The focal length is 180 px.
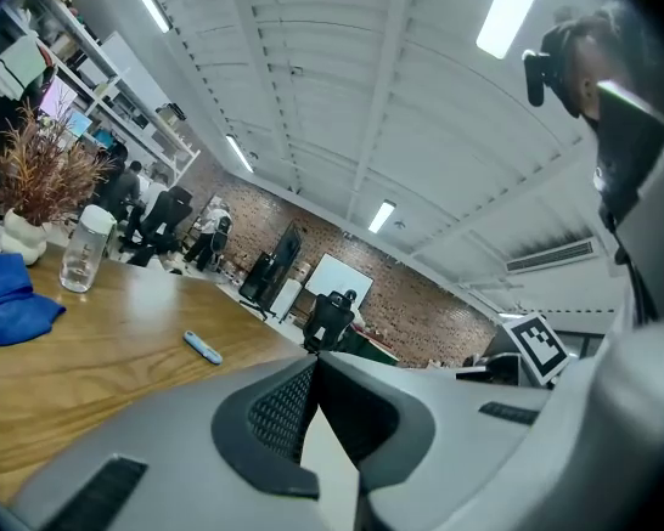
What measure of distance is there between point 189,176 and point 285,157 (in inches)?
86.97

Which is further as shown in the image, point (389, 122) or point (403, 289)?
point (403, 289)

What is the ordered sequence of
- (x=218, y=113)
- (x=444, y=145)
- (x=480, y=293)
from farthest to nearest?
(x=480, y=293)
(x=218, y=113)
(x=444, y=145)

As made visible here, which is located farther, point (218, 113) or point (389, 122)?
point (218, 113)

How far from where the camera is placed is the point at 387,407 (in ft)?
0.20

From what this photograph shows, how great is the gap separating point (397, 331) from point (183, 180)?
18.552 feet

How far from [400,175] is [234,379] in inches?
113.25

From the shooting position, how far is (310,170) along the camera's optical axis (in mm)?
3314

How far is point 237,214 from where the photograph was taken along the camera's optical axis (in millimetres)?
3972

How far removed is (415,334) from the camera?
3.84m

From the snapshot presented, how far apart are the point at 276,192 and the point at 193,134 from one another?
2.24m

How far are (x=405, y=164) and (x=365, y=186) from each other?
36.65 inches

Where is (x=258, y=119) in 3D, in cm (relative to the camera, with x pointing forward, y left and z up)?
(245.4, 117.9, 246.6)

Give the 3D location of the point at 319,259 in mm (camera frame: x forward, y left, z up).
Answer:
(3947, 273, 132)

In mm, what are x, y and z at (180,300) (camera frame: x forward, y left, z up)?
(442, 451, -107)

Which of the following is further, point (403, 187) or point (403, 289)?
point (403, 289)

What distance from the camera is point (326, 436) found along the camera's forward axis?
30.9cm

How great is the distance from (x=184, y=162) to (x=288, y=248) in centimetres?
260.0

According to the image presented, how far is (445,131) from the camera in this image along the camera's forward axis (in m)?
1.48

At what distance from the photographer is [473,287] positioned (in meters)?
3.69

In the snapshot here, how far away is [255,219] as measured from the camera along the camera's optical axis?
13.090ft

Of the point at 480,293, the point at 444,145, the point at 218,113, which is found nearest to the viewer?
the point at 444,145

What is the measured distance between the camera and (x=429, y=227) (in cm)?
312.7
